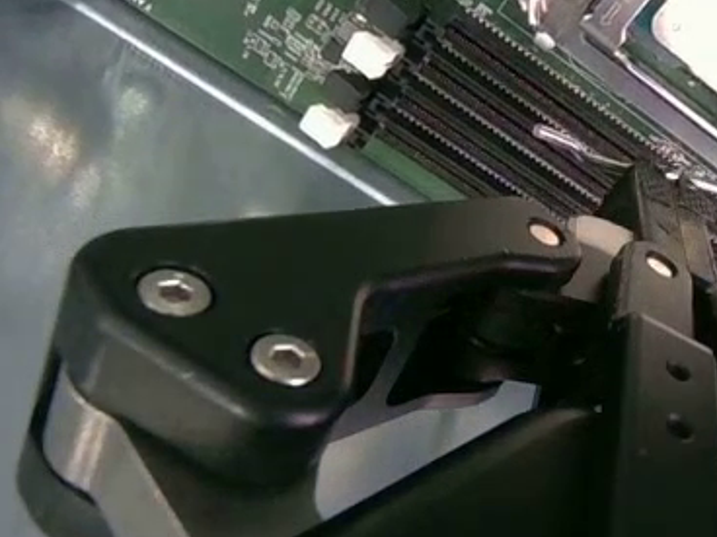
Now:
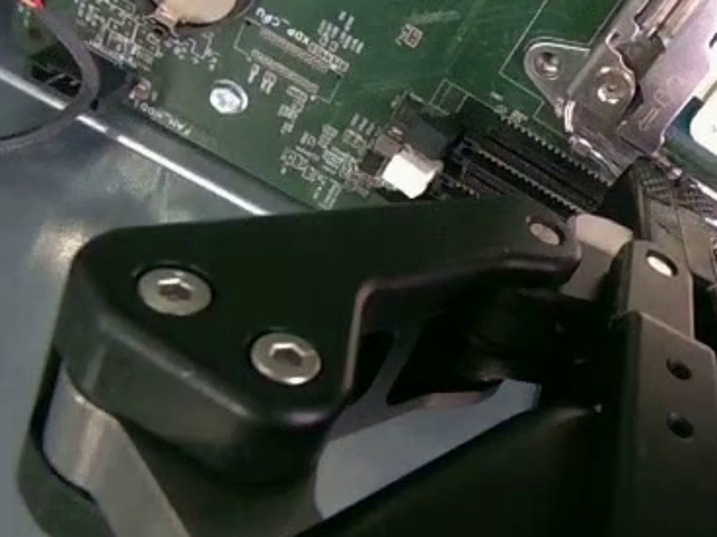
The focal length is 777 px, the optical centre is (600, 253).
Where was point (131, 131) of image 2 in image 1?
[89, 0]
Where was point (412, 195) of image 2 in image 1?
[371, 77]
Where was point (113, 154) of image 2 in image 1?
[69, 21]
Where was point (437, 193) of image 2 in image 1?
[397, 78]
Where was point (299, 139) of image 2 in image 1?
[262, 21]
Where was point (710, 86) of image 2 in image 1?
out of view
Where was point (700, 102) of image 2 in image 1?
out of view
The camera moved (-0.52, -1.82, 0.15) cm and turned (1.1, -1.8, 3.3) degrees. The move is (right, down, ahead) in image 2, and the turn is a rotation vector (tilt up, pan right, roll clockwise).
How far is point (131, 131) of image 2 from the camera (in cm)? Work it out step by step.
Same point in image 1: (89, 0)
Lens distortion: too large to triangulate
Estimated depth ≈ 16.6 cm
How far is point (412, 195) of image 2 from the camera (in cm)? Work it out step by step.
Same point in image 1: (371, 77)
Lens distortion: small
Corrected for the turn = (371, 77) rotated by (-1.1, 1.8, -3.3) degrees = (389, 107)
Parallax in y = 107 - 195 = -88 px
Pixels from centre = 107 - 253 = -146 px
Depth = (focal length · move down - pixels from centre · move ahead) / parallax = (777 · (-1.82) - (-146) · 0.15) / (-88) = (-1414.14 - (-21.9)) / (-88) = -1392.24 / (-88) = 15.8 cm
